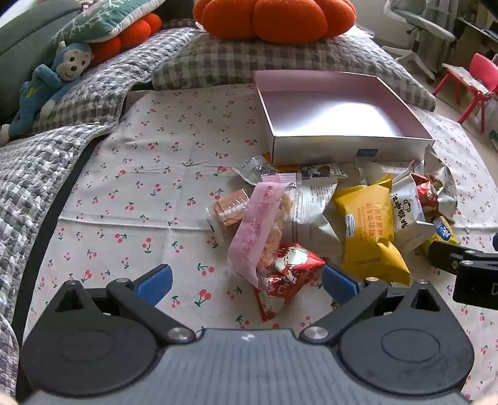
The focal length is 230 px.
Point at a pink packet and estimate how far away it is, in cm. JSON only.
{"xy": [248, 245], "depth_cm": 19.7}
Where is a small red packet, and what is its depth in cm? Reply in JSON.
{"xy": [296, 264], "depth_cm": 18.2}
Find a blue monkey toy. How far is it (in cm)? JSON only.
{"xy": [78, 55], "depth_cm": 36.5}
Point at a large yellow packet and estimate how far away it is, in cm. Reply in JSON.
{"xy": [370, 253], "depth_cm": 17.3}
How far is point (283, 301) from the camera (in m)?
0.18
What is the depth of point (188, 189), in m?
0.28
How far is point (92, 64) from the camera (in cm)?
45.0
